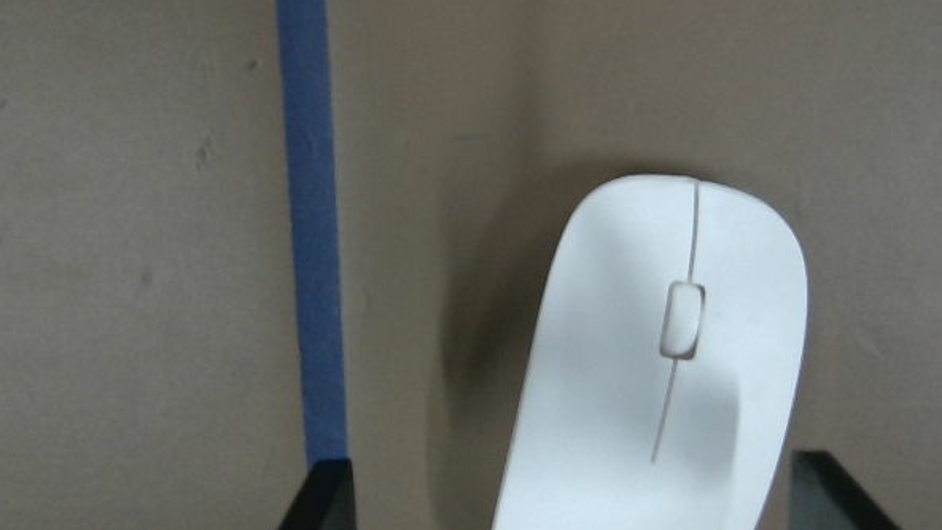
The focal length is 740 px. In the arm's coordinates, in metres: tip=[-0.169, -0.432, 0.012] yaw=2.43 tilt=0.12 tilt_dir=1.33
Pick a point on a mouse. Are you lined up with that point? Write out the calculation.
Mouse: pixel (659, 397)
Going straight down, the gripper lands at: (567, 473)
Gap right in the picture: about 0.020 m
Gap up in the picture: about 0.018 m
Picture right, in the arm's axes = (cos(yaw), sin(yaw)) = (cos(2.43), sin(2.43)) = (-0.757, 0.653)
Picture up, in the arm's axes = (-sin(yaw), cos(yaw)) = (-0.653, -0.757)
Move = gap right * picture right + gap up * picture up = 0.020 * (-0.757, 0.653) + 0.018 * (-0.653, -0.757) = (-0.027, -0.001) m
Target = tip + move = (-0.169, -0.432) + (-0.027, -0.001) = (-0.196, -0.433) m
Length of the move = sqrt((-0.027)^2 + (-0.001)^2) = 0.027 m
Lined up (within 0.02 m)? 0.027 >= 0.02, so no
